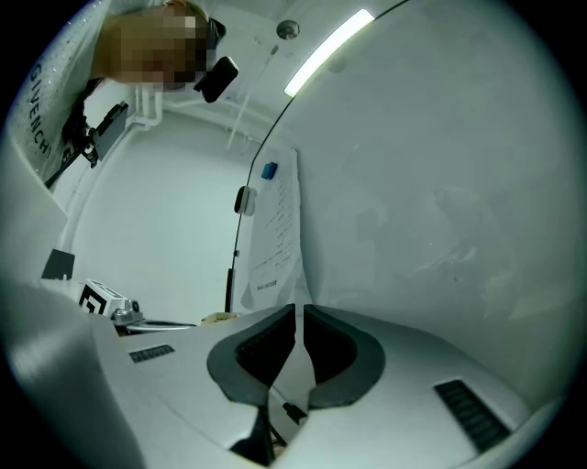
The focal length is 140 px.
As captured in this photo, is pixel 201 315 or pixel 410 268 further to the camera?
pixel 201 315

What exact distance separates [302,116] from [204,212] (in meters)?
1.75

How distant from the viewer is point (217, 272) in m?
1.53

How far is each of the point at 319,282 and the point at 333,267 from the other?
22mm

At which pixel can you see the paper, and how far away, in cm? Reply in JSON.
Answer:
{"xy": [275, 239], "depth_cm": 22.5}

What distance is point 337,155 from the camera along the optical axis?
145 millimetres

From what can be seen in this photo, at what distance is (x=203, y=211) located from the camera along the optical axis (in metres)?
1.56

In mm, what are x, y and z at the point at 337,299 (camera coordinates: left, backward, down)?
(-35, -107, 55)

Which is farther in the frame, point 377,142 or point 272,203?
point 272,203

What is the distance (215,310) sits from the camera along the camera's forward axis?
140.1 centimetres

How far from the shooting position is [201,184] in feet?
5.22

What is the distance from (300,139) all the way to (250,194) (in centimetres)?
32.2

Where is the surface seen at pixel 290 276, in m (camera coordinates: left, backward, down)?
(0.006, -0.154, 0.048)

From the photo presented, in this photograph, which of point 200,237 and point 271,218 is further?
point 200,237

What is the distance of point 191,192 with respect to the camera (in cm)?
149.7

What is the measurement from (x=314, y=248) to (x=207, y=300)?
1798mm

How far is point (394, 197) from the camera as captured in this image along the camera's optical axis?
3.33 inches

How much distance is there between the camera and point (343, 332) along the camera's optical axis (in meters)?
0.06
